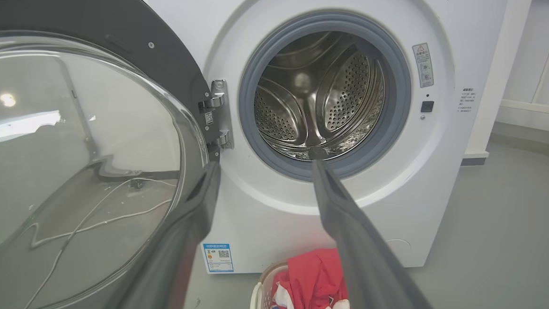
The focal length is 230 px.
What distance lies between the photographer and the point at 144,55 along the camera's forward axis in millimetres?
292

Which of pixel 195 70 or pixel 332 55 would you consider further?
pixel 332 55

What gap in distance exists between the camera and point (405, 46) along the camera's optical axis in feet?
1.34

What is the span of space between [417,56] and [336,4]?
6.98 inches

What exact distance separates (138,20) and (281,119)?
608 mm

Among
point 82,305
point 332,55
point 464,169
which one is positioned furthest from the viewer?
point 464,169

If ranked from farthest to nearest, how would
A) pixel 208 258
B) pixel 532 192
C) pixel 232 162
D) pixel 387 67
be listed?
pixel 532 192, pixel 208 258, pixel 232 162, pixel 387 67

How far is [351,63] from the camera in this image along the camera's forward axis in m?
0.78

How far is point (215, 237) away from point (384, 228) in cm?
42.0

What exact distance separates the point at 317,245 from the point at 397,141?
32.1cm

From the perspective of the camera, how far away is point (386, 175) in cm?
52.4

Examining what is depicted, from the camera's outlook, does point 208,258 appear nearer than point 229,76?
No

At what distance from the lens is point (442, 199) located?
1.747 feet

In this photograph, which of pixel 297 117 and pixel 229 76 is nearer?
pixel 229 76

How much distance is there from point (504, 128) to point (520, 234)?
1051mm

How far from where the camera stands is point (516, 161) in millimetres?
1157

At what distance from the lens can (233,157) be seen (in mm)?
509

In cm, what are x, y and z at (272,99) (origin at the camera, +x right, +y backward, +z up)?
(-1.0, -82.6, 19.7)

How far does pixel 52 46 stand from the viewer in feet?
0.68

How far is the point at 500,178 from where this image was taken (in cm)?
103.6

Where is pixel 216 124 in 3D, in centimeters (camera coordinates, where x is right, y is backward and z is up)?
(-10.7, -42.9, 5.5)

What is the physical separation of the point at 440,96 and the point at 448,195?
0.776 ft

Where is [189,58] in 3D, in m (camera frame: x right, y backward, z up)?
(-0.130, -0.349, 0.146)
